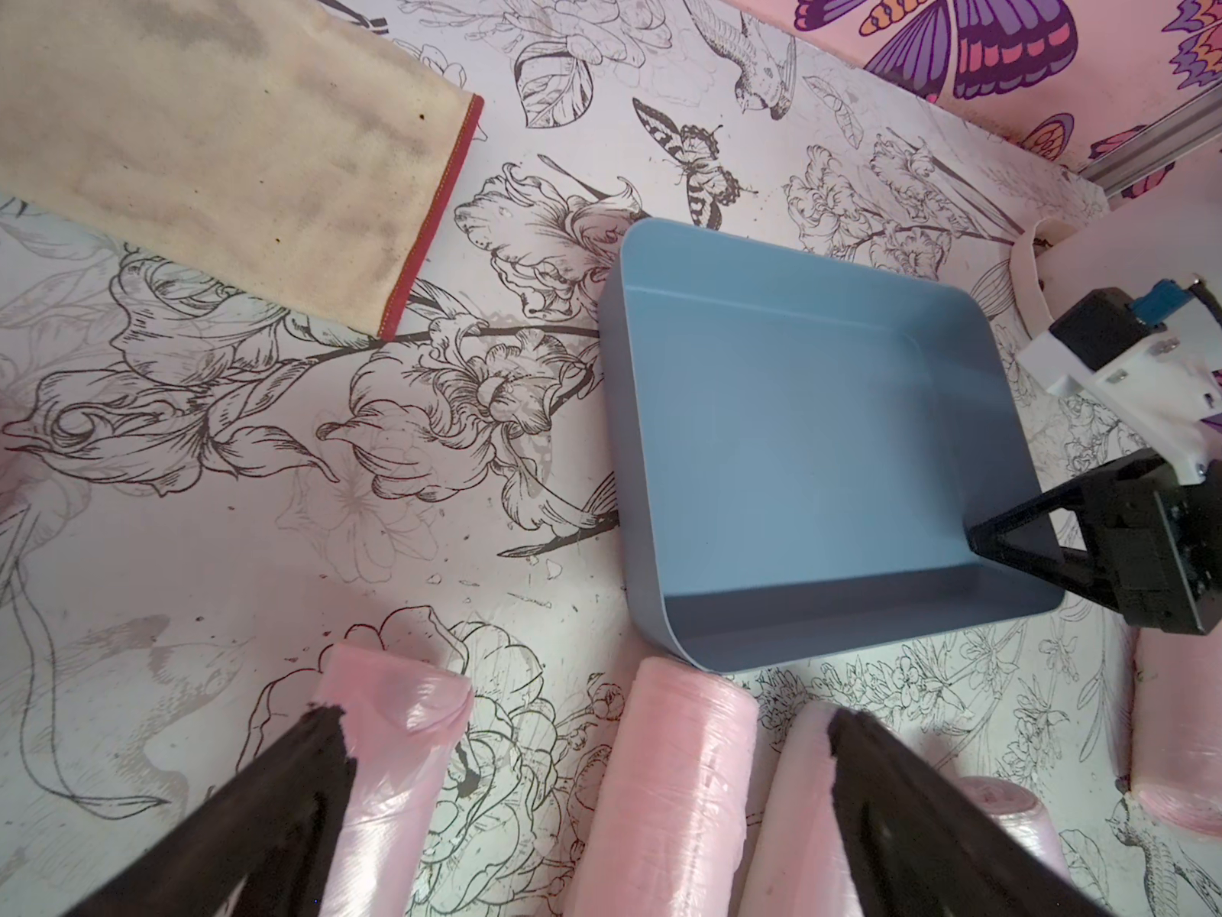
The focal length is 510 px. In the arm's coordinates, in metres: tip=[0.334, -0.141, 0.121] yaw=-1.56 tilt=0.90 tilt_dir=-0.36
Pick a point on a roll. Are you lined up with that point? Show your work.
Roll: pixel (666, 838)
Spot straight below the gripper: (472, 695)
Gap right in the image: about 0.055 m
Gap up in the image: about -0.038 m
Image right, in the arm's axes = (cos(yaw), sin(yaw)) = (cos(-1.56), sin(-1.56)) = (0.011, -1.000)
Image up, in the arm's axes = (-sin(yaw), cos(yaw)) = (1.000, 0.011)
Move = gap right * image right + gap up * image up = 0.055 * (0.011, -1.000) + (-0.038) * (1.000, 0.011) = (-0.037, -0.055) m
New position = tip + move = (0.334, -0.141) + (-0.037, -0.055) = (0.297, -0.196) m
Length of the move = sqrt((-0.037)^2 + (-0.055)^2) = 0.066 m
Lined up (within 0.02 m)? 0.066 >= 0.02, so no
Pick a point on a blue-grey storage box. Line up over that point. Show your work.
Blue-grey storage box: pixel (813, 425)
Spot straight below the gripper: (472, 695)
Gap right in the image: about 0.180 m
Gap up in the image: about 0.127 m
Image right, in the arm's axes = (cos(yaw), sin(yaw)) = (cos(-1.56), sin(-1.56)) = (0.011, -1.000)
Image up, in the arm's axes = (-sin(yaw), cos(yaw)) = (1.000, 0.011)
Move = gap right * image right + gap up * image up = 0.180 * (0.011, -1.000) + 0.127 * (1.000, 0.011) = (0.129, -0.179) m
New position = tip + move = (0.334, -0.141) + (0.129, -0.179) = (0.463, -0.320) m
Length of the move = sqrt(0.129^2 + (-0.179)^2) = 0.221 m
Lined up before the move (within 0.02 m)? 0.221 >= 0.02, so no
